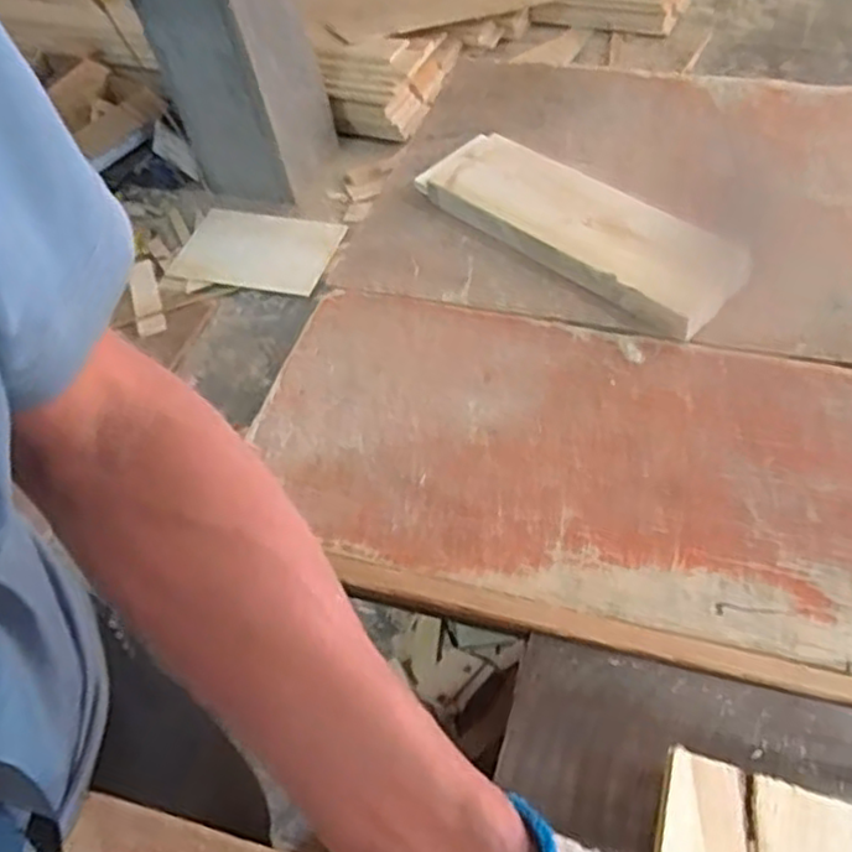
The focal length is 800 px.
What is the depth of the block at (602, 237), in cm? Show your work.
Endpoints: (439, 161), (725, 303)
Actual size ≈ 28.5 cm
Size in the image = sqrt((725 - 439)^2 + (303 - 161)^2) = 319 px
Distance from the camera = focal length * actual size / size in the image = 800 * 28.5 / 319 = 71.5 cm
